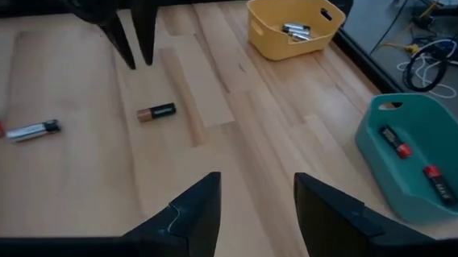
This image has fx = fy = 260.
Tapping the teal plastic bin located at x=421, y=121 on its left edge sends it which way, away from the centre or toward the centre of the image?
away from the centre
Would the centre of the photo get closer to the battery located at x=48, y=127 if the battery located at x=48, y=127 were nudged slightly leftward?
no
